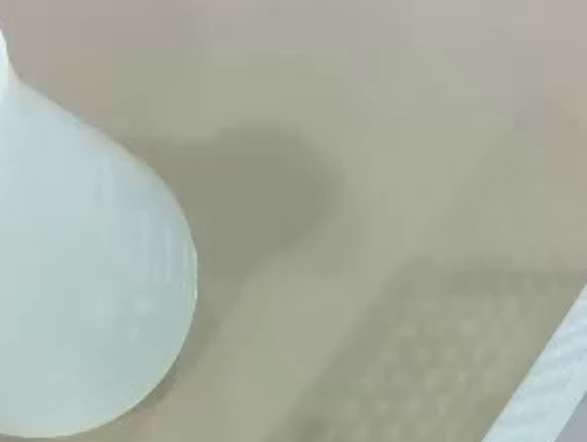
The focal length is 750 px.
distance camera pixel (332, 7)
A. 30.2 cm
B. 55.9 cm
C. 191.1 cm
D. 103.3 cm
A.
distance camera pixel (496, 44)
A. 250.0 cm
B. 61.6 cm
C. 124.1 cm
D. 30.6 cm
D.
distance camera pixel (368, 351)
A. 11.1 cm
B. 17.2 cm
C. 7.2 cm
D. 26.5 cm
D.
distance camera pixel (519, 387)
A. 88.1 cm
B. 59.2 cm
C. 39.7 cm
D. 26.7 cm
D.
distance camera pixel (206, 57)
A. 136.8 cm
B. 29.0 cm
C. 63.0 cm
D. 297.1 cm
B.
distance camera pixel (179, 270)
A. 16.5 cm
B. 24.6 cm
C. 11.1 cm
B.
